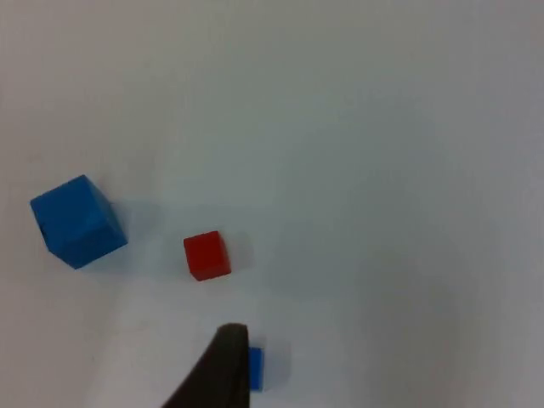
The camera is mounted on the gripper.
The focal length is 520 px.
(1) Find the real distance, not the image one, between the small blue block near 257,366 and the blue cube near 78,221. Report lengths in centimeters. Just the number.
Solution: 17.8
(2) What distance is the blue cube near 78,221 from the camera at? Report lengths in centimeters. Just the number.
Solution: 40.6
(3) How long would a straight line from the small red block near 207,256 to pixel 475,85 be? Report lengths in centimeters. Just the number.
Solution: 29.3
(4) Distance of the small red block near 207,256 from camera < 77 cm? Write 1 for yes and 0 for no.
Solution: 1
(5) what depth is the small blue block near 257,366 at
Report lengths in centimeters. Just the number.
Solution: 36.9
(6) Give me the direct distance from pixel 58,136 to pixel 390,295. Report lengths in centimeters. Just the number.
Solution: 34.3
